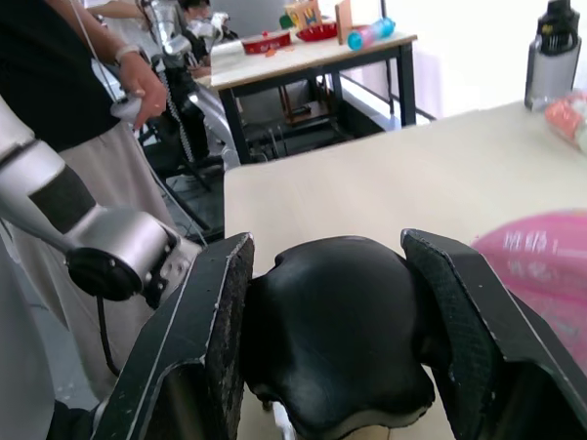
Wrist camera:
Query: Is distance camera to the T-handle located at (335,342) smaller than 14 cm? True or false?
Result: true
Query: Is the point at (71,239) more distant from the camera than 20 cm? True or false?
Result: true
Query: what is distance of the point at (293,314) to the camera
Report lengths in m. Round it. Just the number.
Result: 0.07
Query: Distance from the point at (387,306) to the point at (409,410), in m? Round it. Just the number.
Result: 0.02
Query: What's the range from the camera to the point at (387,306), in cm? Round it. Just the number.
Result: 7
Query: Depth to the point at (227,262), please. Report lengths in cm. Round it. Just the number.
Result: 8
